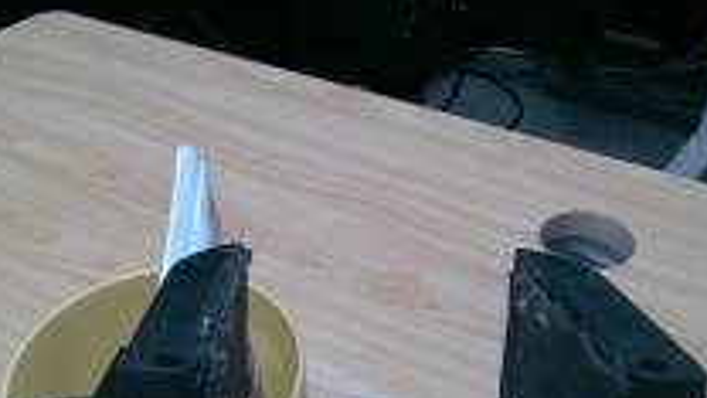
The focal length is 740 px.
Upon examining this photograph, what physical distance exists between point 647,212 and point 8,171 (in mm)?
394

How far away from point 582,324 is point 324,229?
1.103 feet

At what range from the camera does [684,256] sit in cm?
38.9

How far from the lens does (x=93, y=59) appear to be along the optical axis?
0.612 meters

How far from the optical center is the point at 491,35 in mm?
2007

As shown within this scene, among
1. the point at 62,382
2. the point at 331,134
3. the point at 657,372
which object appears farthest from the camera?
the point at 331,134

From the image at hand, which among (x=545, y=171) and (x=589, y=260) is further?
(x=545, y=171)

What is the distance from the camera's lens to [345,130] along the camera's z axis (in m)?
0.504

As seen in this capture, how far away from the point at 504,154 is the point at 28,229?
0.960 ft

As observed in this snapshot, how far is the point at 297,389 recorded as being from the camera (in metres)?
0.195

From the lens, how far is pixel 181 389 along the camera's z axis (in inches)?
2.81

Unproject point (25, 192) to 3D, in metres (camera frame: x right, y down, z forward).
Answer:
(-0.206, -0.004, 0.457)

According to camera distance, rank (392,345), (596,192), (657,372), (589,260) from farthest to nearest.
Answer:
(596,192), (589,260), (392,345), (657,372)

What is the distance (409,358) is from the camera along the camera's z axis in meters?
0.337

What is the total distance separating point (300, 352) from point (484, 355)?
15.3cm

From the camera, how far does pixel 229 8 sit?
1.589 metres

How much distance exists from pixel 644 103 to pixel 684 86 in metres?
0.130

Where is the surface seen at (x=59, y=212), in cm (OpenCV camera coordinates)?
(-17.7, 0.8, 43.8)

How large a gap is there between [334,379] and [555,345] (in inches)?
9.80

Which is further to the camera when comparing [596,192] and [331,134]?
[331,134]

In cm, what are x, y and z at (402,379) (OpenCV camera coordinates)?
(2.2, 8.1, 32.7)

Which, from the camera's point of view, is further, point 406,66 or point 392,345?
point 406,66

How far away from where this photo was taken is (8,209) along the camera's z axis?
444mm
